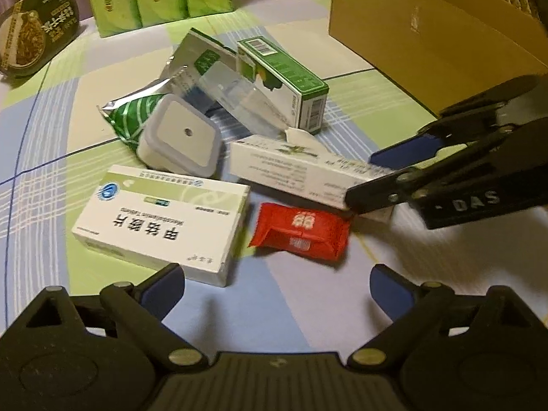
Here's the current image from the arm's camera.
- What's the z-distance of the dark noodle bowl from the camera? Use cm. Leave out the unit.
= 35.4
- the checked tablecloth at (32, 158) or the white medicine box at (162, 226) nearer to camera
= white medicine box
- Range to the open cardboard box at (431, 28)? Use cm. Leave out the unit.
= 26.6
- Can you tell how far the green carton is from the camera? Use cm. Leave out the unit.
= 25.6
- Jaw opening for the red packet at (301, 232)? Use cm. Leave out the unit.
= 3.1
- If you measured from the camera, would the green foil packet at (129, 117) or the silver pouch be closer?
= green foil packet
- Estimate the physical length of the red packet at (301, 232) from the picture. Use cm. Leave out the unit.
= 6.3
